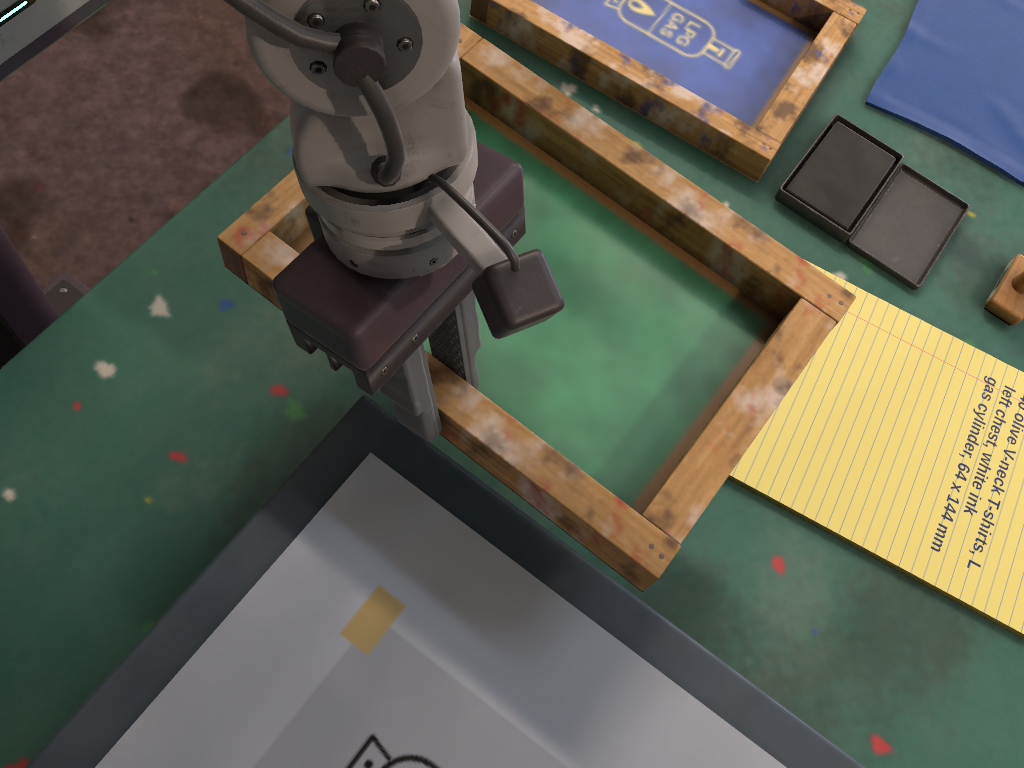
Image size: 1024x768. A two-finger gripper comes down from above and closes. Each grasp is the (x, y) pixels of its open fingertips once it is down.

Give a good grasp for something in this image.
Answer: [[794, 159], [875, 223]]

